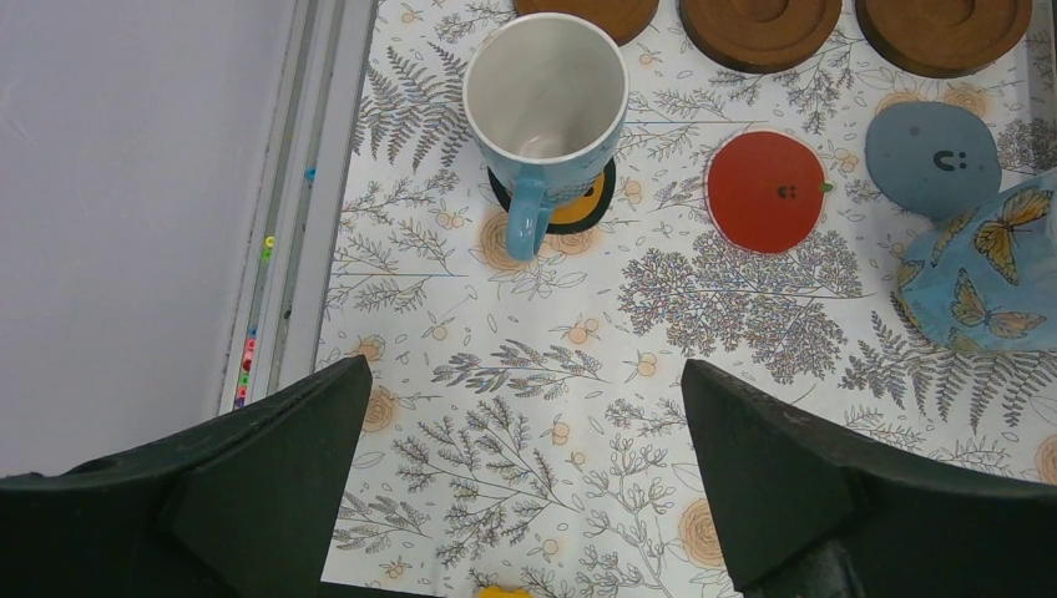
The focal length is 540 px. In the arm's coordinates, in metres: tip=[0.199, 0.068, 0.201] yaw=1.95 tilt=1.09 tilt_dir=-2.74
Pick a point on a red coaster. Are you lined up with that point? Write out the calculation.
Red coaster: at (768, 186)
Going straight down, the gripper lands at: (543, 399)
Gap right in the image ≈ 0.151 m
Gap up in the image ≈ 0.140 m
Image right, in the arm's axes = (cos(yaw), sin(yaw)) = (cos(1.95), sin(1.95)) = (-0.370, 0.929)
Image up, in the arm's axes = (-sin(yaw), cos(yaw)) = (-0.929, -0.370)
Move = gap right * image right + gap up * image up = 0.151 * (-0.370, 0.929) + 0.140 * (-0.929, -0.370) = (-0.186, 0.088) m
New position = tip + move = (0.199, 0.068) + (-0.186, 0.088) = (0.013, 0.156) m
Distance to move = sqrt((-0.186)^2 + 0.088^2) = 0.206 m
Lined up (within 0.02 m)? 0.206 >= 0.02, so no
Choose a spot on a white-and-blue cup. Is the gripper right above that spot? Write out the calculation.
White-and-blue cup: at (545, 86)
Going straight down, the gripper lands at: (543, 399)
Gap right in the image ≈ 0.004 m
Gap up in the image ≈ 0.172 m
Image right, in the arm's axes = (cos(yaw), sin(yaw)) = (cos(1.95), sin(1.95)) = (-0.370, 0.929)
Image up, in the arm's axes = (-sin(yaw), cos(yaw)) = (-0.929, -0.370)
Move = gap right * image right + gap up * image up = 0.004 * (-0.370, 0.929) + 0.172 * (-0.929, -0.370) = (-0.161, -0.060) m
New position = tip + move = (0.199, 0.068) + (-0.161, -0.060) = (0.038, 0.008) m
Distance to move = sqrt((-0.161)^2 + (-0.060)^2) = 0.172 m
Lined up (within 0.02 m)? 0.172 >= 0.02, so no
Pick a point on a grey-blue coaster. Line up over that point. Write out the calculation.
Grey-blue coaster: at (934, 167)
Going straight down, the gripper lands at: (543, 399)
Gap right in the image ≈ 0.261 m
Gap up in the image ≈ 0.151 m
Image right, in the arm's axes = (cos(yaw), sin(yaw)) = (cos(1.95), sin(1.95)) = (-0.370, 0.929)
Image up, in the arm's axes = (-sin(yaw), cos(yaw)) = (-0.929, -0.370)
Move = gap right * image right + gap up * image up = 0.261 * (-0.370, 0.929) + 0.151 * (-0.929, -0.370) = (-0.237, 0.187) m
New position = tip + move = (0.199, 0.068) + (-0.237, 0.187) = (-0.038, 0.255) m
Distance to move = sqrt((-0.237)^2 + 0.187^2) = 0.302 m
Lined up before moving (within 0.02 m)? 0.302 >= 0.02, so no
